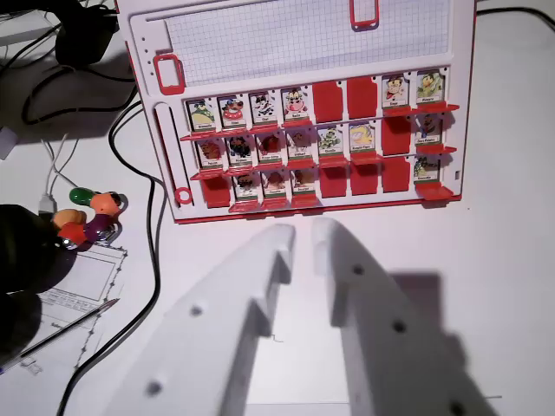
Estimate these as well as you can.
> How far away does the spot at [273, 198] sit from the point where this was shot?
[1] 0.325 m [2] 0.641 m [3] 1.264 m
[1] 0.325 m
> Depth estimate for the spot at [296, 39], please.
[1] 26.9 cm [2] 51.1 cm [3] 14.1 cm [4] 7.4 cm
[1] 26.9 cm
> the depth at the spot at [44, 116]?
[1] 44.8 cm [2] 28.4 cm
[1] 44.8 cm
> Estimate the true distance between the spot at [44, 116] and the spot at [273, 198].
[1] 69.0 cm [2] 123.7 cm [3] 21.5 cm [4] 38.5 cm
[4] 38.5 cm
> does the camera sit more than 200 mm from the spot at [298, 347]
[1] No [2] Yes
[2] Yes
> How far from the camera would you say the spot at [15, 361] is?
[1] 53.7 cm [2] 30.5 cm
[2] 30.5 cm
